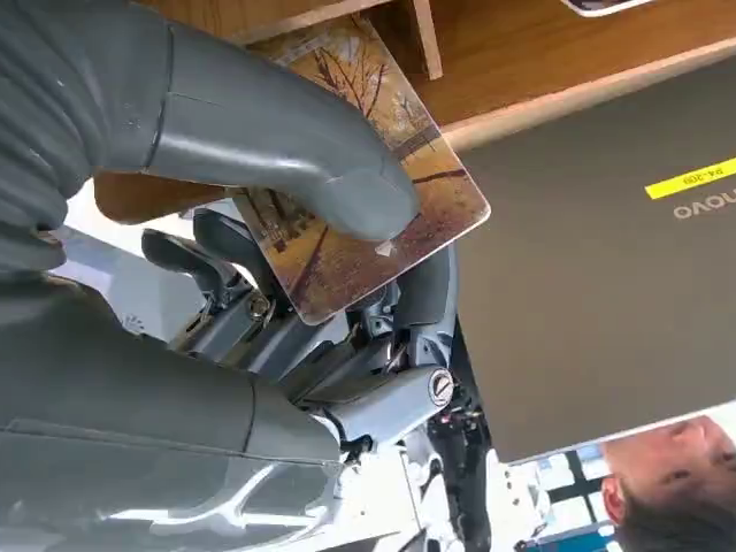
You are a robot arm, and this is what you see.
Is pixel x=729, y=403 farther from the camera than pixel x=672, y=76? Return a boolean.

False

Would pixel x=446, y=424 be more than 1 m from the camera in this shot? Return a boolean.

True

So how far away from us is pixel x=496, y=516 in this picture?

In camera coordinates, pixel x=496, y=516 has a depth of 1.70 m.

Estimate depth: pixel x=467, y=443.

Pixel x=467, y=443 has a depth from the camera of 1.77 m.

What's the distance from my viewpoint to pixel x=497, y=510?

The range from the camera to pixel x=497, y=510 is 1.71 m.

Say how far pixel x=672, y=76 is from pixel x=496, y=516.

The 3D distance between pixel x=672, y=76 and pixel x=496, y=516 comes to 1.65 m.

